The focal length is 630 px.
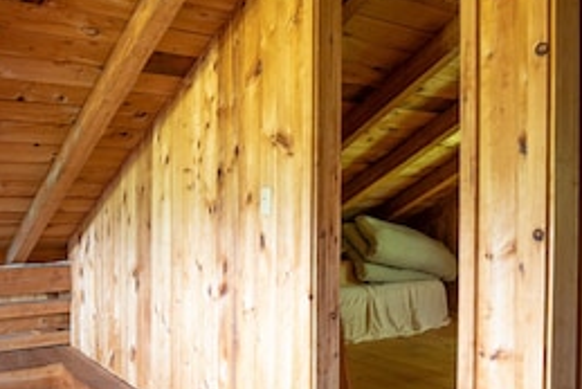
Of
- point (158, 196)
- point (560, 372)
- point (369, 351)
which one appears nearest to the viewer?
point (560, 372)

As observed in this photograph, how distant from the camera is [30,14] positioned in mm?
2450

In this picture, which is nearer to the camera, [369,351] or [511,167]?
[511,167]

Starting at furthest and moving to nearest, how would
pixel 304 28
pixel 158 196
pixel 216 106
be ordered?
pixel 158 196, pixel 216 106, pixel 304 28

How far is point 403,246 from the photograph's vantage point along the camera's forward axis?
5539 mm

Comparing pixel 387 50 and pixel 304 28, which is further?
pixel 387 50

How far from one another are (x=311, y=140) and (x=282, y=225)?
363mm

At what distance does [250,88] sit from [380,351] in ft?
8.84

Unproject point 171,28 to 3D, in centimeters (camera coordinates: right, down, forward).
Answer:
(-49, -70, 275)

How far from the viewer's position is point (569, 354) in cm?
150

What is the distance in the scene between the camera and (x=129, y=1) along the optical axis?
2491mm

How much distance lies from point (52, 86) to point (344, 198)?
2.97 metres

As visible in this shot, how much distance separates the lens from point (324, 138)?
223 cm

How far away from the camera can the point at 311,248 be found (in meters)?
2.22

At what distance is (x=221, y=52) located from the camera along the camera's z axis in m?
2.82

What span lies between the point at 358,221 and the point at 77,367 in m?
2.58

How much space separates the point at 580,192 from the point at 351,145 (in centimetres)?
299

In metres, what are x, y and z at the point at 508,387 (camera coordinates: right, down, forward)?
(0.55, 0.49, 1.55)

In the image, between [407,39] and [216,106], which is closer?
[216,106]

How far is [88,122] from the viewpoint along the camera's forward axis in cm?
303

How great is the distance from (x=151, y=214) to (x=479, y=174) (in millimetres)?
2223

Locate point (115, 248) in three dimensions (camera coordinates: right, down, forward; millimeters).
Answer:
(-1055, 335, 3948)

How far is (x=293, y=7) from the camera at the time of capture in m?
2.35
